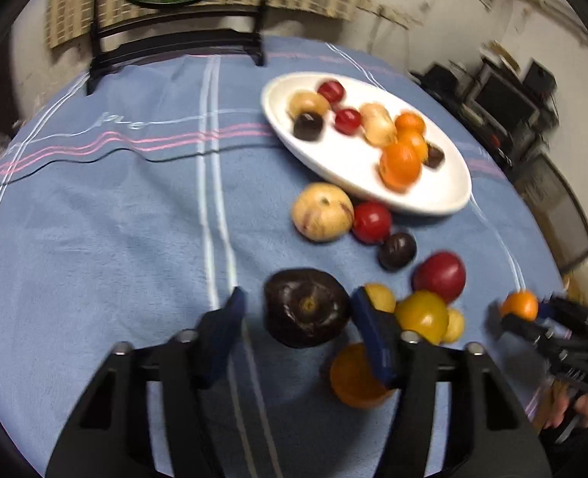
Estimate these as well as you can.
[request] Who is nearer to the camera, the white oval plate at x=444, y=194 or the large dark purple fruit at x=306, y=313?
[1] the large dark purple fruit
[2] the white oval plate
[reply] [1] the large dark purple fruit
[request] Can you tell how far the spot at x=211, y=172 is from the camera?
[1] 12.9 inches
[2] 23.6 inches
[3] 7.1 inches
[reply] [3] 7.1 inches
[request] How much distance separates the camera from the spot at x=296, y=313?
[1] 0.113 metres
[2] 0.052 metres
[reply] [1] 0.113 metres
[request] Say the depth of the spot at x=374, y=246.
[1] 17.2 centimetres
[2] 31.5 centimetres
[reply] [1] 17.2 centimetres
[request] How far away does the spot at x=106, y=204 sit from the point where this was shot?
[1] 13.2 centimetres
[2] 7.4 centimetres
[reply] [1] 13.2 centimetres
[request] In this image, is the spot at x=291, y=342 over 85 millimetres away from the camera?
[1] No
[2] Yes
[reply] [2] Yes
